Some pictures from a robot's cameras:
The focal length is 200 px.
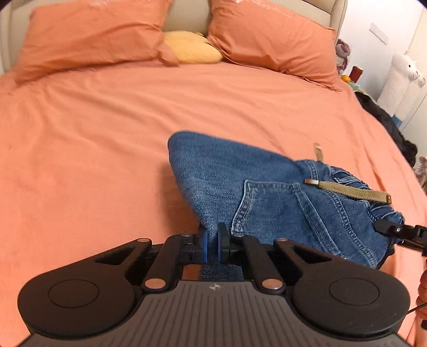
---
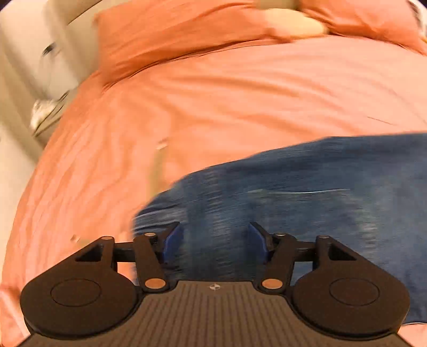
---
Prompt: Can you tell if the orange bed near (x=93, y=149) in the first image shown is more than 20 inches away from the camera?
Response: No

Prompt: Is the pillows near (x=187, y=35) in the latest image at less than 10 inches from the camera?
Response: No

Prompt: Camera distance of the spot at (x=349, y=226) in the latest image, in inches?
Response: 7.1 inches

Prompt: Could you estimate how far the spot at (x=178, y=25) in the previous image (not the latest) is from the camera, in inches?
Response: 26.1 inches

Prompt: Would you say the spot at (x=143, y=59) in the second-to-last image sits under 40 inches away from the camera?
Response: Yes

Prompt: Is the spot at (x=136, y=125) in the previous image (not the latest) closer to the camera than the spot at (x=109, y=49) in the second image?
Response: Yes

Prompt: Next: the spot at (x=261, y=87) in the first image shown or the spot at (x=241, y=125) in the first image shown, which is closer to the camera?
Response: The spot at (x=241, y=125) in the first image shown

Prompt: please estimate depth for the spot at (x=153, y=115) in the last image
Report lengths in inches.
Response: 16.7 inches

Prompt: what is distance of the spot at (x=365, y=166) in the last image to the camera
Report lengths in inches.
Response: 8.4 inches

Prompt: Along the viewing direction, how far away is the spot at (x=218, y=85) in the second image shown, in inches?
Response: 16.6 inches

